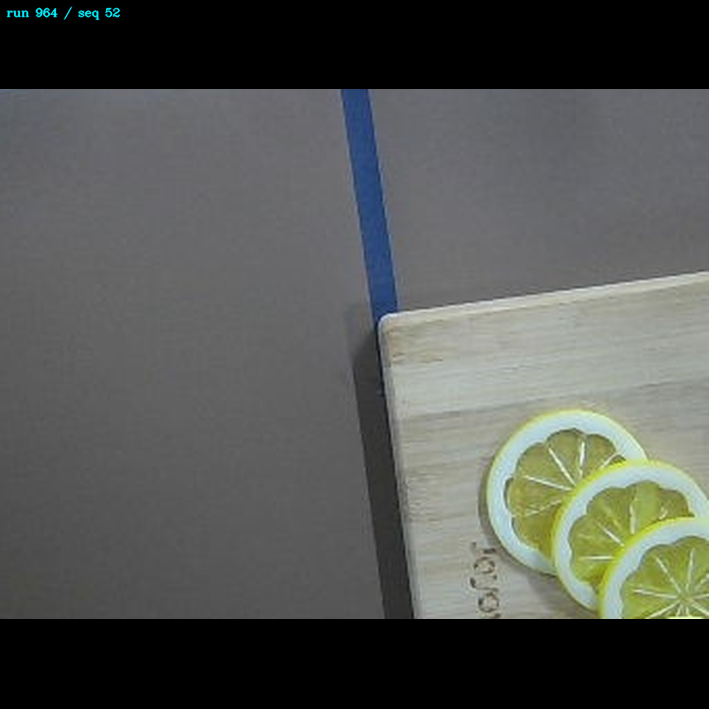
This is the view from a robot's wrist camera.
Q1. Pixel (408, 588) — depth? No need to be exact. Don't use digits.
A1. Thirty-seven centimetres.

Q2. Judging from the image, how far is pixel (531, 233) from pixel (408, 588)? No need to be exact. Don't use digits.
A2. Fourteen centimetres.

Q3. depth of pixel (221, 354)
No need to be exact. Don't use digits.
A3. Thirty-six centimetres.

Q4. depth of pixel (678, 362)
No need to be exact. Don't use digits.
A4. Thirty-five centimetres.

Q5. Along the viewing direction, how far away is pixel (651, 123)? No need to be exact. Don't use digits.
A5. Thirty-five centimetres.

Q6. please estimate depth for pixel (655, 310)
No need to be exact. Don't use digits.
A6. Thirty-five centimetres.

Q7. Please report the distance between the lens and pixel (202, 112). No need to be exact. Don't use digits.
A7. Thirty-five centimetres.

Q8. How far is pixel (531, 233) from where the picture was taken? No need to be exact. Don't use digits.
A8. Thirty-six centimetres.

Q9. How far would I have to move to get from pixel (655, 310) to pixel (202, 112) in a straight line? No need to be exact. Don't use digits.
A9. Eighteen centimetres.

